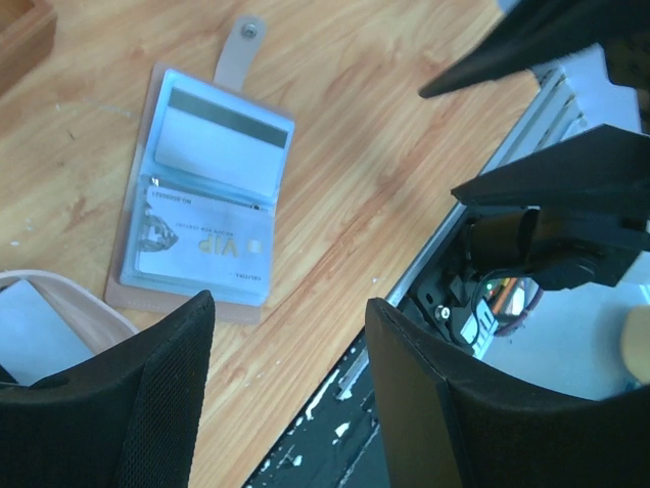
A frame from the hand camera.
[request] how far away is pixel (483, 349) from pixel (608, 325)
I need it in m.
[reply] 0.266 metres.
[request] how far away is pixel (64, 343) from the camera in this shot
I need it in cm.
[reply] 22.5 centimetres.
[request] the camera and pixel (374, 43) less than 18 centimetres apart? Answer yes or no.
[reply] No.
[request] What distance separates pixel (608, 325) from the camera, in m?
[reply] 0.609 metres.
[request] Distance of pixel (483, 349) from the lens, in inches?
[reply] 17.9 inches.
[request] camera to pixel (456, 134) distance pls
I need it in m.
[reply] 0.460 metres.
